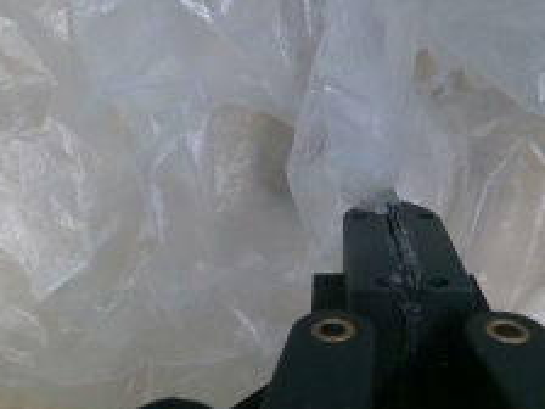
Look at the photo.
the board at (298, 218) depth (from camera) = No board visible
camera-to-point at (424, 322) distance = 7.7 cm
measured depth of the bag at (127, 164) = 14.7 cm
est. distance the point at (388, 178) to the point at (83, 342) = 8.5 cm
